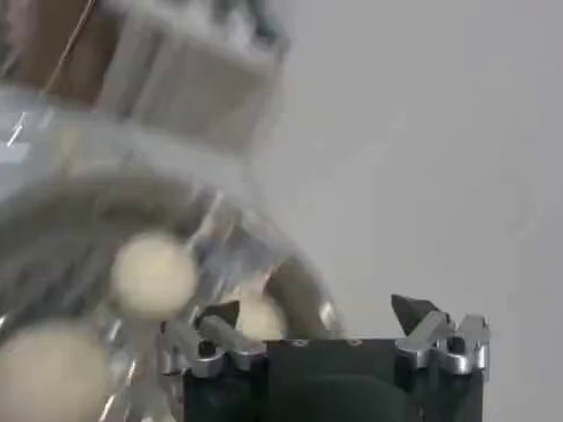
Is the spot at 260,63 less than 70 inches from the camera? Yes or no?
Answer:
Yes
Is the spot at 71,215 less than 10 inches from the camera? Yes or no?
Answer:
No
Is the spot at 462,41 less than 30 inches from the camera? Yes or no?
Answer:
Yes
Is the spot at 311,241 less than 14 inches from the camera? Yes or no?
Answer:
No
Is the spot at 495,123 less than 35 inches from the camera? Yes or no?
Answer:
Yes
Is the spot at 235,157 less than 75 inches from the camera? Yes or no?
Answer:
Yes
